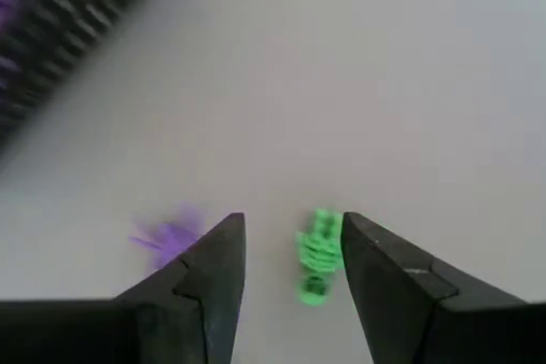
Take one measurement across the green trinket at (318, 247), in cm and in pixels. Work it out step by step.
Physical size ≈ 3.8 cm
Endpoints: (318, 209), (320, 303)
Size in the image = √((320 − 318)² + (303 − 209)²) = 94 px
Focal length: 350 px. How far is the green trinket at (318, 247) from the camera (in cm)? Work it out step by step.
Distance from the camera = focal length × physical size / size in the image = 350 × 3.8 / 94 = 14.1 cm
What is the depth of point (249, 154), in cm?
15.4
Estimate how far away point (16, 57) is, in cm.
13.9
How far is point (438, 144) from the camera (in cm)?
14.8
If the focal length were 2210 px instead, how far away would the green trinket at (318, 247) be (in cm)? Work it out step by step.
Distance from the camera = focal length × physical size / size in the image = 2210 × 3.8 / 94 = 89.3 cm
